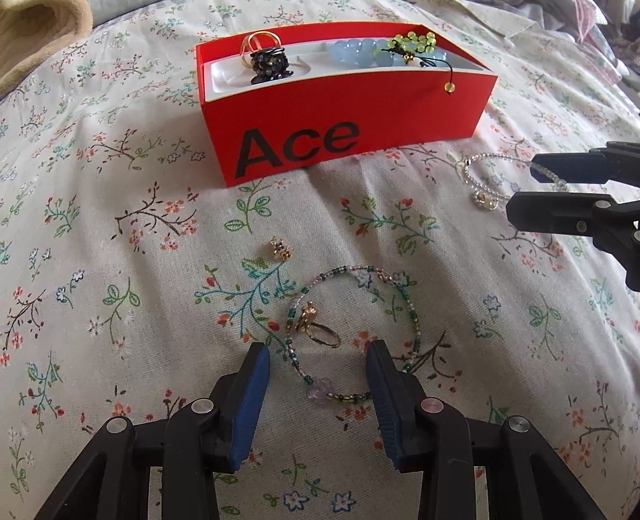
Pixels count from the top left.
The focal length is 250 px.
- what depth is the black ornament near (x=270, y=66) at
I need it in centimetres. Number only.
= 13.3
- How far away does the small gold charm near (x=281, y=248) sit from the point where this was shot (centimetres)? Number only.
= 13.8
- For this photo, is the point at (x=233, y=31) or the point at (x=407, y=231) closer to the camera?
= point at (x=407, y=231)
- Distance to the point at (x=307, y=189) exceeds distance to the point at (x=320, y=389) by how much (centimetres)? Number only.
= 4.7
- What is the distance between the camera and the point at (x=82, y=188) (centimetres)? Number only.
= 14.9
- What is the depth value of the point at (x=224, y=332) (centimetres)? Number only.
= 12.1
